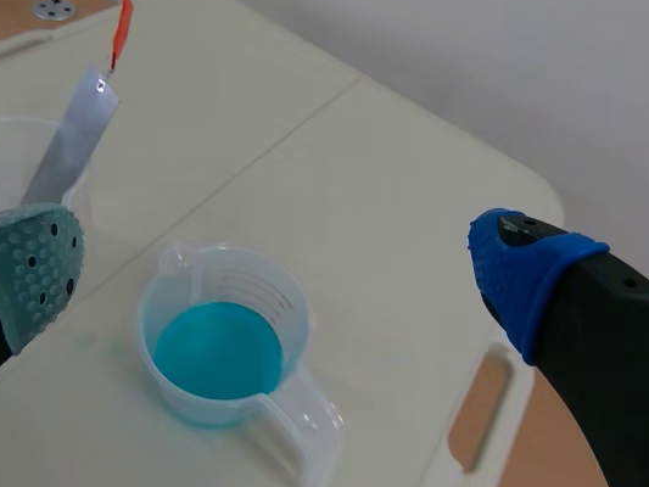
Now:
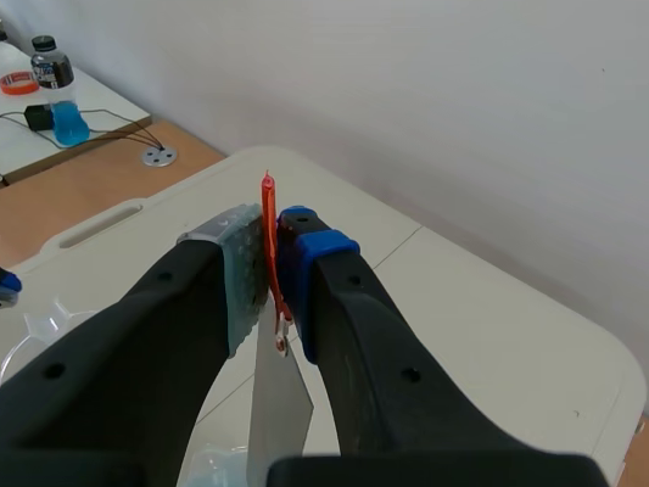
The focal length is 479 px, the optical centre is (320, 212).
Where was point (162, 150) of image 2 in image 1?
[58, 2]
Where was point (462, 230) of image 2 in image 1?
[396, 93]
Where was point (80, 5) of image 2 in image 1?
out of view
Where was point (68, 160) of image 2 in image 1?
out of view
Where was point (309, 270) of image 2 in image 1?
on the gripper
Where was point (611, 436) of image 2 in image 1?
hidden
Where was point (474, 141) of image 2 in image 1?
out of view
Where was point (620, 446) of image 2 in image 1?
hidden
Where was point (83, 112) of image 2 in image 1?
out of view
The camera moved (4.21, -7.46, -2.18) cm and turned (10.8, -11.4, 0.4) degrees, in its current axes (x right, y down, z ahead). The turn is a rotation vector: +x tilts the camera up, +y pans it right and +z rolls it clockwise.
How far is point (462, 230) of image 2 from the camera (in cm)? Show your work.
Match in image 1: (396, 93)
Lens distortion: small
Corrected for the turn = (396, 93) rotated by (-10.8, 11.4, -0.4) degrees = (494, 181)
Disparity in y = 181 - 230 = -49 px
Pixels from centre = 181 - 212 = -31 px
Depth = (focal length * move down - pixels from centre * move ahead) / disparity = (479 * (-7.46) - (-31) * (-2.18)) / (-49) = (-3573.34 - 67.58) / (-49) = -3640.92 / (-49) = 74.3 cm
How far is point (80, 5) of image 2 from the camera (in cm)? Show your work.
Match in image 1: out of view, so can't triangulate
Depth ≈ 114.2 cm
